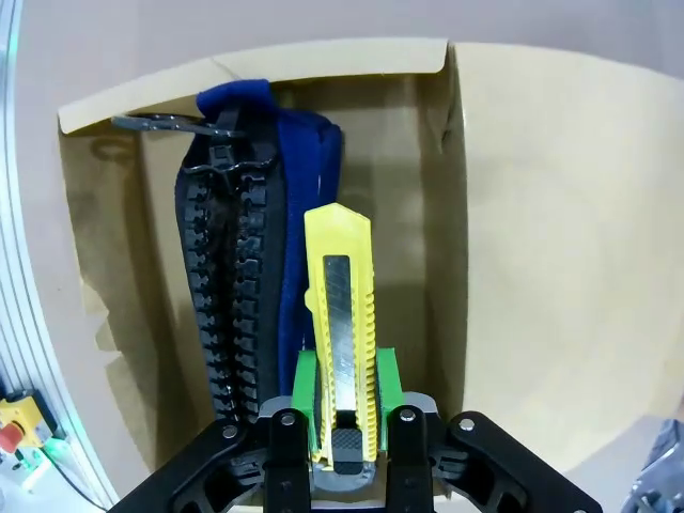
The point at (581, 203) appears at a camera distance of 14.9cm.
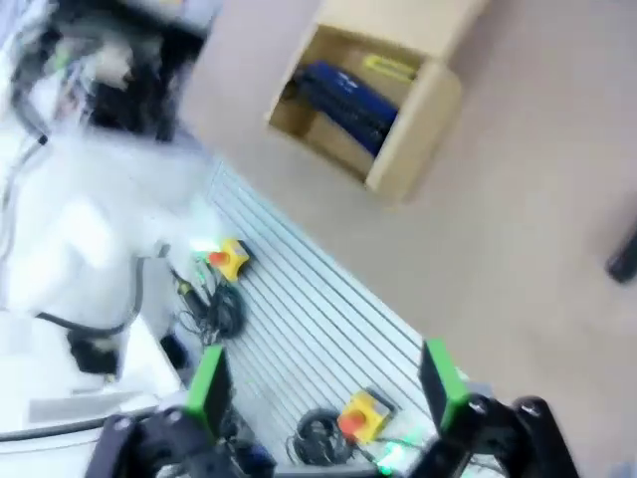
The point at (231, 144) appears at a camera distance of 74.8cm.
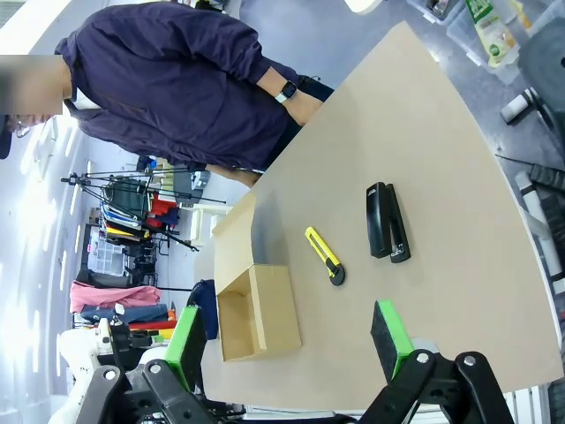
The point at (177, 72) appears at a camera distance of 64.7cm.
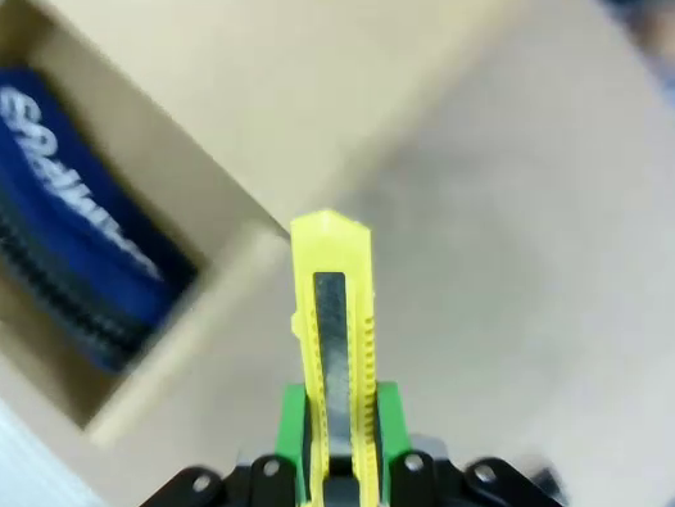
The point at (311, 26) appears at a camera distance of 20.6cm.
